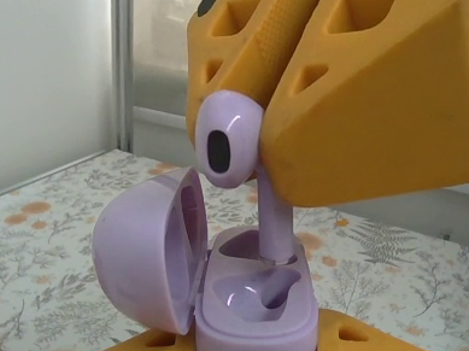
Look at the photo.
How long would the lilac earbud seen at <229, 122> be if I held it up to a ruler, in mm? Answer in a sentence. Measured end to end, the lilac earbud seen at <229, 122> is approximately 15mm.
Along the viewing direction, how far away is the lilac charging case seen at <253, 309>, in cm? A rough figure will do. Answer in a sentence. From where the picture was taken, the lilac charging case seen at <253, 309> is about 8cm away.
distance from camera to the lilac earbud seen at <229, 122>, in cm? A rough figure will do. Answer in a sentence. Looking through the camera, the lilac earbud seen at <229, 122> is about 7cm away.
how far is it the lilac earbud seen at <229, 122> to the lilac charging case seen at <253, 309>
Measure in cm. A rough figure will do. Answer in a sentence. As the crow flies, the lilac earbud seen at <229, 122> to the lilac charging case seen at <253, 309> is 3cm.
